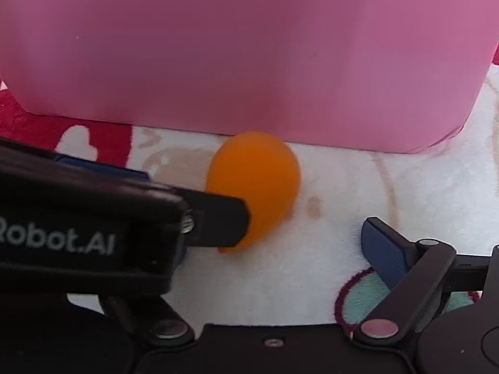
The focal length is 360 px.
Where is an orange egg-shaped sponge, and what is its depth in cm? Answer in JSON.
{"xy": [256, 169], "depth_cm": 14.0}
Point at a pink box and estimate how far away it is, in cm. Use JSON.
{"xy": [315, 2], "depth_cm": 11.6}
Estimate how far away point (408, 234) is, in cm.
14.5
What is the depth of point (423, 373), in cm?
4.3
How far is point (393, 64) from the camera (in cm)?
13.0
